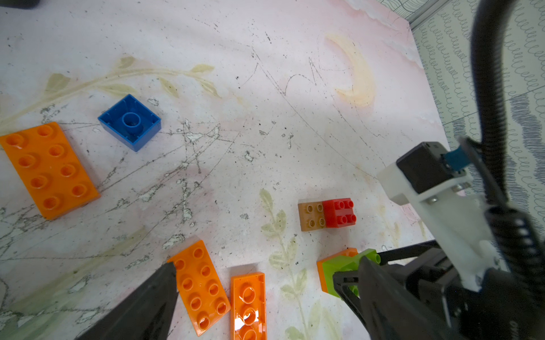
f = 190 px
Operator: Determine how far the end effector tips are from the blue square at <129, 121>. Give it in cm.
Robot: Approx. 16.4 cm
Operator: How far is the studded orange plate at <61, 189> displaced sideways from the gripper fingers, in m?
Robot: Left by 0.150 m
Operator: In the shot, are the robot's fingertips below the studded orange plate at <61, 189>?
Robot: Yes
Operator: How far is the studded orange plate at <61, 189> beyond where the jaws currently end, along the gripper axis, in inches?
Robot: Approx. 2.1 in
